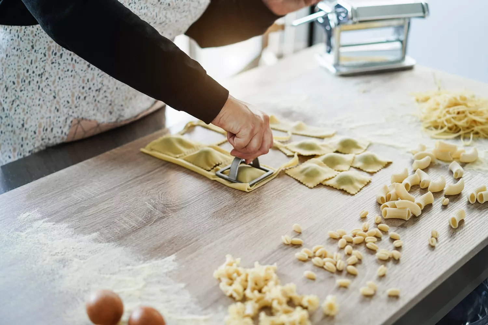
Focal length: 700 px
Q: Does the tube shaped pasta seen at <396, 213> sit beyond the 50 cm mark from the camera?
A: yes
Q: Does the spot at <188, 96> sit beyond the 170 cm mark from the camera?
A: no
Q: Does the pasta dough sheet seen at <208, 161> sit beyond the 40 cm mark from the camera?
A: yes
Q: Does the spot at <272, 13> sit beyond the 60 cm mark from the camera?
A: yes
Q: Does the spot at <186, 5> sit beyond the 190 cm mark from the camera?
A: no
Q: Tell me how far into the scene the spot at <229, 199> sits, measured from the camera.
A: 92.0 cm
